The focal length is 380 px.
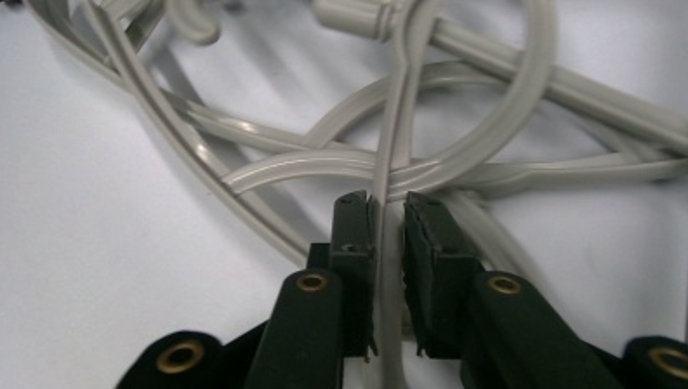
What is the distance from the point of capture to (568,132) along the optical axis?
139 millimetres

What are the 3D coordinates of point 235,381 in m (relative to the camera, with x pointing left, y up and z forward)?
(0.018, -0.031, 0.062)

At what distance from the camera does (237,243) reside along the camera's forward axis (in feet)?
0.478

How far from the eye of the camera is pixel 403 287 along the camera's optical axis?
93 mm

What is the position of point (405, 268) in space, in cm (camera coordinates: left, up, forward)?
(-1.5, -1.8, 9.1)

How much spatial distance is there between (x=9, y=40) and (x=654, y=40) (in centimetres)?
31.1

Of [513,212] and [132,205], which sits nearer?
[513,212]

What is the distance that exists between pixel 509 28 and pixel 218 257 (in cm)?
15.4

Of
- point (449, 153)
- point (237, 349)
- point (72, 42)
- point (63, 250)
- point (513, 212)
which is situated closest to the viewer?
point (237, 349)

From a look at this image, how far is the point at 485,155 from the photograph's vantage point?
0.094 m

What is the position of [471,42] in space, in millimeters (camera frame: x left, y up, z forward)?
(-42, 50, 122)

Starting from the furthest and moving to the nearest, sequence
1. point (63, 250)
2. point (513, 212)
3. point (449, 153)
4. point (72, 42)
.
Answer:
point (72, 42) → point (63, 250) → point (513, 212) → point (449, 153)

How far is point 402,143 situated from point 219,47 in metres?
0.123

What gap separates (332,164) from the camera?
4.43 inches

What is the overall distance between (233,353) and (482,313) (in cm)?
4.3

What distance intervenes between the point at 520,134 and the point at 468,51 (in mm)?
39

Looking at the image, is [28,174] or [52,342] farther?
[28,174]

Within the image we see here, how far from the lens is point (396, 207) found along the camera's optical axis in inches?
3.84

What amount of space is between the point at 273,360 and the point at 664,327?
12.8 cm

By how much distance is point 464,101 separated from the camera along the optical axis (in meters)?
0.151

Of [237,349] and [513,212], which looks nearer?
[237,349]

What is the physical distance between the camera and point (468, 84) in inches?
5.59

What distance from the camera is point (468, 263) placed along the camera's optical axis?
0.072 meters
